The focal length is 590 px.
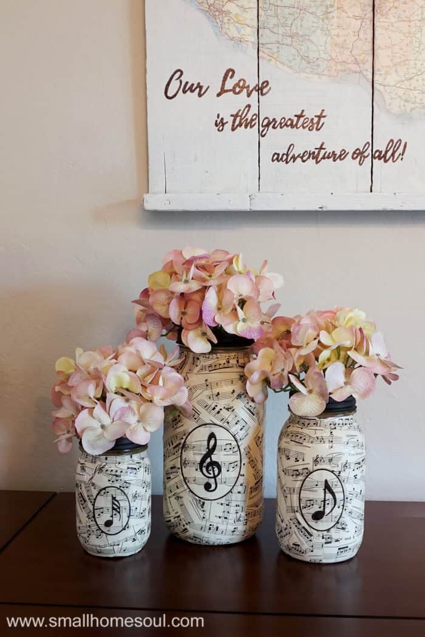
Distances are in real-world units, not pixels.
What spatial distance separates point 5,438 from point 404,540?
687 mm

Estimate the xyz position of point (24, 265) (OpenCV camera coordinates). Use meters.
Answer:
(-0.33, -0.09, 1.04)

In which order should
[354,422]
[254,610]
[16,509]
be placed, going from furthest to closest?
[16,509]
[354,422]
[254,610]

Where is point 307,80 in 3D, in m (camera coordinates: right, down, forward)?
(0.15, -0.39, 0.97)

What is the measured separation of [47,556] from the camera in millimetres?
795

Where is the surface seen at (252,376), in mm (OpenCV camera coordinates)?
(54, 77, 792)

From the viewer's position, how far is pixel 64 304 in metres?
1.04

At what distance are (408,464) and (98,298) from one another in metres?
0.61

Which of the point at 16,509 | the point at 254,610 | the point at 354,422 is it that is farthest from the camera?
the point at 16,509

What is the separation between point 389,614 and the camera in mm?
656

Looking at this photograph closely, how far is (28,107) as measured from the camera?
3.33 feet

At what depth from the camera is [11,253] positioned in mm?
1038

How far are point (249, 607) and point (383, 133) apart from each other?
2.41ft

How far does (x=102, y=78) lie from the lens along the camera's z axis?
100cm

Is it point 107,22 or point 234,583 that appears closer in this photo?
point 234,583

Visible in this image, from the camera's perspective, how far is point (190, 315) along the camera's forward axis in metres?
0.79

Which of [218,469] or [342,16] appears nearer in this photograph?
[218,469]

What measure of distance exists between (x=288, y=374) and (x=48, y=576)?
0.39m

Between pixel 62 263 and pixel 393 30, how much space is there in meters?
0.67

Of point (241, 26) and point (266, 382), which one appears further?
point (241, 26)

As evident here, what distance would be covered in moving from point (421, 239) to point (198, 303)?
0.44m

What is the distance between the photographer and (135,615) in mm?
652

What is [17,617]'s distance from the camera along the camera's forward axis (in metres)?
0.65
